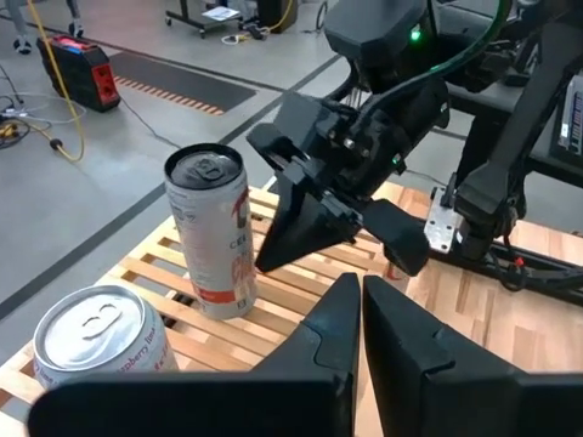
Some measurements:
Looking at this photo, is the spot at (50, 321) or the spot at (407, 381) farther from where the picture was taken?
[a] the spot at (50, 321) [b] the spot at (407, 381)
a
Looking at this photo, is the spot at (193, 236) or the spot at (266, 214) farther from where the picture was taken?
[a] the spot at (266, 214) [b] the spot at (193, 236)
a
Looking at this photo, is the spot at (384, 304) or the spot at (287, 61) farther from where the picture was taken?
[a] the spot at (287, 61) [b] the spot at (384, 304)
a
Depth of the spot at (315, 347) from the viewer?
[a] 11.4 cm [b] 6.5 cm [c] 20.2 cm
b
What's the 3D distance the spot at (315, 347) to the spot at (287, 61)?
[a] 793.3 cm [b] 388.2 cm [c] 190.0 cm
b
